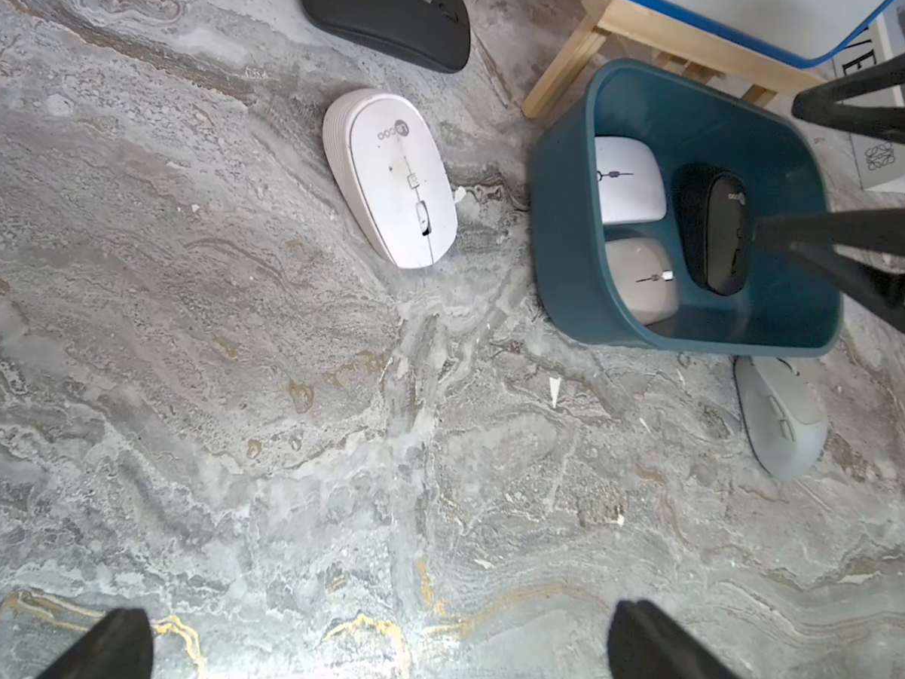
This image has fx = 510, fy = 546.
Query: Suppose someone mistakenly exchanged the positions of the grey-white mouse at (787, 426) and the white mouse at (386, 162). Would the grey-white mouse at (787, 426) end up on the left or right of the white mouse at (386, 162) from this camera's view?
Result: left
Query: Were this image turned on its side clockwise, would the grey-white mouse at (787, 426) be shown above or below the white mouse at (386, 162)?
Result: below
Query: After applying np.flipud to the image, which would appear higher, the white mouse at (386, 162) or the grey-white mouse at (787, 426)?
Result: the grey-white mouse
